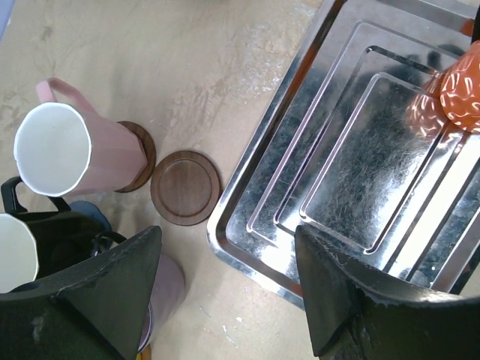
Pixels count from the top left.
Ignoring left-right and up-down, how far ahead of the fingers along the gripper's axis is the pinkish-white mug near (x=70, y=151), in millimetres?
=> It's 153 millimetres.
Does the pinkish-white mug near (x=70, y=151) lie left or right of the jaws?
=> From what I can see, left.
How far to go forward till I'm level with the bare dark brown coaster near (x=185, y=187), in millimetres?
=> About 150 millimetres along the axis.
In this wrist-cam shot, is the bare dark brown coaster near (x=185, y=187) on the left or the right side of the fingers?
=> From what I can see, left.
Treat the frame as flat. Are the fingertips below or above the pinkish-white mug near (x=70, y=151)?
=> In the frame, the fingertips are below the pinkish-white mug near (x=70, y=151).
